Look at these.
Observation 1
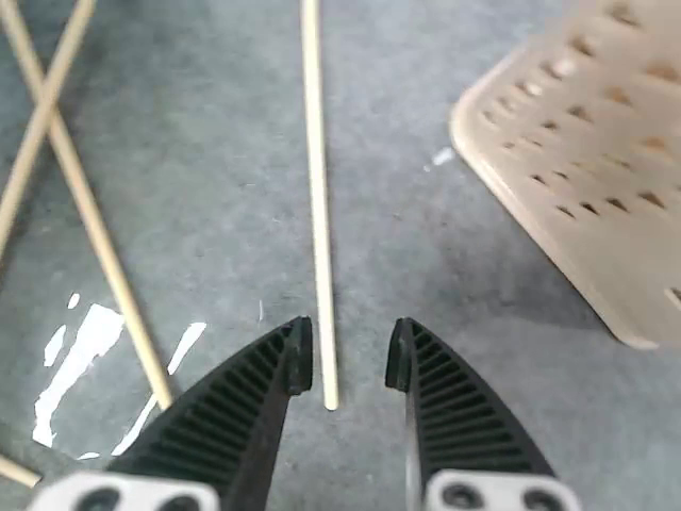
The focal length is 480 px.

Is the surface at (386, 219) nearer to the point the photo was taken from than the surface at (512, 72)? no
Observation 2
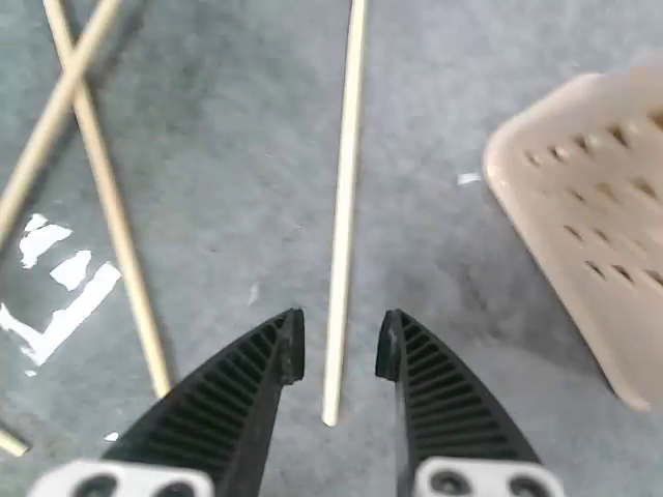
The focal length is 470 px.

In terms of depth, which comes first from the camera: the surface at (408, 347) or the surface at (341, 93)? surface at (408, 347)
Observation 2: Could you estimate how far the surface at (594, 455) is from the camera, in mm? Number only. 218
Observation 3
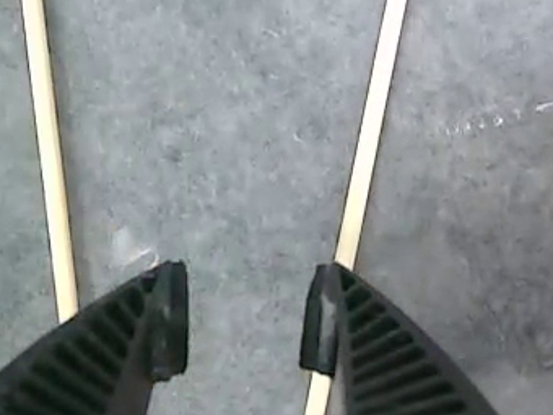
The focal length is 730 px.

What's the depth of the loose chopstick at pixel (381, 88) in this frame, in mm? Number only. 213
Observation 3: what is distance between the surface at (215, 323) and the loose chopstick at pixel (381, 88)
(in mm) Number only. 83
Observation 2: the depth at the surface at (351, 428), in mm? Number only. 206
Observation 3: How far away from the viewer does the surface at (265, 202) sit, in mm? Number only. 212
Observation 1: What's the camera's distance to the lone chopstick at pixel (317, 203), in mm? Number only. 209
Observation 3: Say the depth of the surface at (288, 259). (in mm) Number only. 214
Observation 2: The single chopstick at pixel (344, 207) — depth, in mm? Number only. 199
